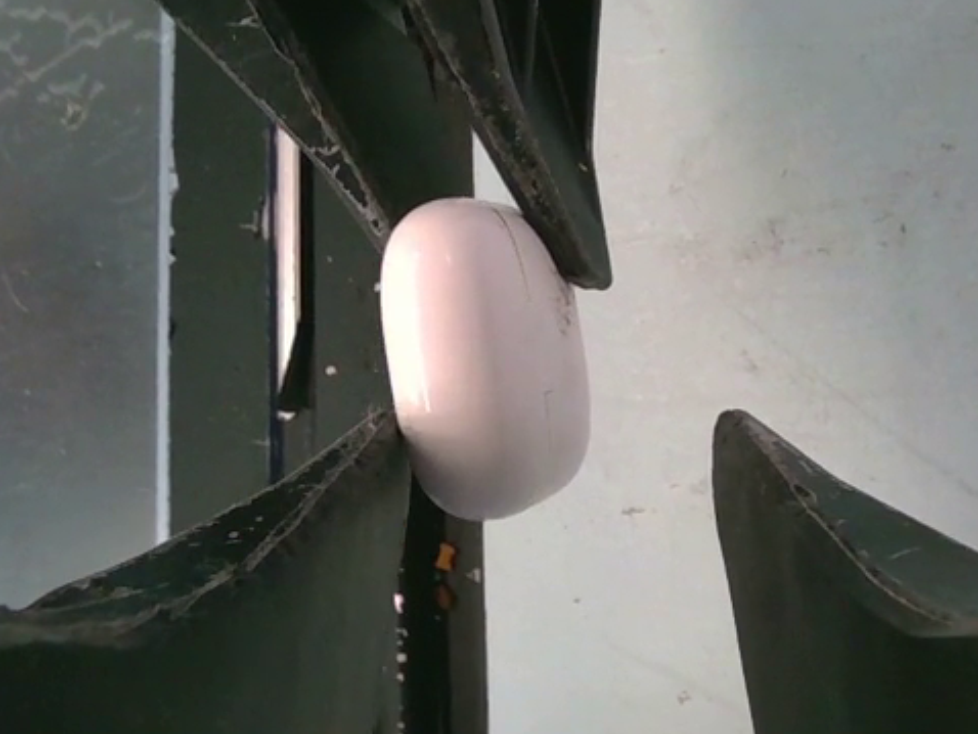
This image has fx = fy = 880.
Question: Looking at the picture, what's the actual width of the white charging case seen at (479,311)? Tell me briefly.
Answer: It measures about 3.3 cm.

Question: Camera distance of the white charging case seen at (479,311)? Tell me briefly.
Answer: 13.6 cm from the camera.

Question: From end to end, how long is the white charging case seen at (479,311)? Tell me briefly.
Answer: around 5.1 cm

